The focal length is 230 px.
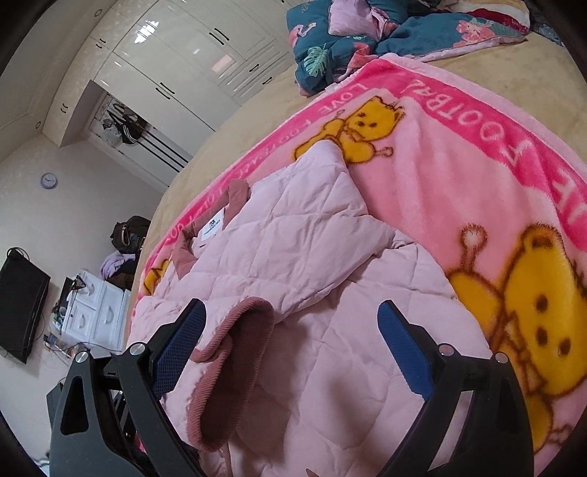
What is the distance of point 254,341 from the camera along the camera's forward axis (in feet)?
0.578

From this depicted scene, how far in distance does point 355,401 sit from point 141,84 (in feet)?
9.153

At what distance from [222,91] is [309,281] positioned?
8.088ft

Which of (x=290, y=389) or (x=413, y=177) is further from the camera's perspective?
(x=413, y=177)

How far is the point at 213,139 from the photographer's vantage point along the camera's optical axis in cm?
122.9

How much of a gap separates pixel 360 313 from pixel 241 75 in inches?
98.80

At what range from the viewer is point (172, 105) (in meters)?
1.836

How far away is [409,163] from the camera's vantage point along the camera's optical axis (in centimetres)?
22.7

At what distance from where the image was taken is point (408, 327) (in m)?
0.084

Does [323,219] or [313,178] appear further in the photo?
[313,178]

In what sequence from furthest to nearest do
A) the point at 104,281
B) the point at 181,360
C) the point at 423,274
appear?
the point at 104,281 → the point at 423,274 → the point at 181,360

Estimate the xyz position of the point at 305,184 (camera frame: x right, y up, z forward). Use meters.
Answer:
(0.015, 0.066, 0.255)

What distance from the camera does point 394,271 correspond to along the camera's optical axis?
0.533 ft

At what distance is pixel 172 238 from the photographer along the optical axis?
0.630 m

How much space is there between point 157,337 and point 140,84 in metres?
2.713

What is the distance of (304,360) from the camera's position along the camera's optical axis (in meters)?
0.178

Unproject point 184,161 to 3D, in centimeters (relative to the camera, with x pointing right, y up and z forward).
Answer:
(-156.6, 117.1, 287.7)
